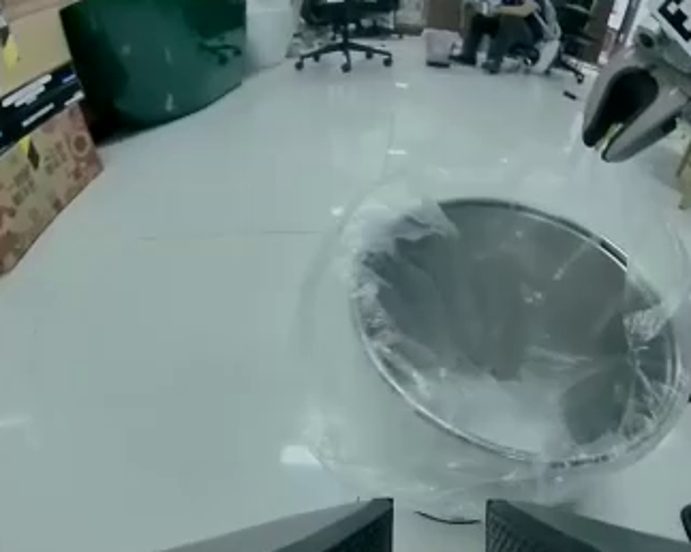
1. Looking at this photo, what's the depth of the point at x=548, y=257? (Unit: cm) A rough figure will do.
26
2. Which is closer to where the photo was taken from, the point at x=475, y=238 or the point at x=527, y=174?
point at x=475, y=238
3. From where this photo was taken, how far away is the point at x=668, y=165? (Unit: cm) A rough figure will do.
117
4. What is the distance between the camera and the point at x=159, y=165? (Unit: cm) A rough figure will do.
121
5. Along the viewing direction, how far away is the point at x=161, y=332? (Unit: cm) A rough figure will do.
61
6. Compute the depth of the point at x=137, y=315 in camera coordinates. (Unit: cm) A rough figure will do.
65
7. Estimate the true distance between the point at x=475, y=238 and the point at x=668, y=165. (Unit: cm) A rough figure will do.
186
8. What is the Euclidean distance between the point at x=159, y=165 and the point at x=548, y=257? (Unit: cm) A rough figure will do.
135
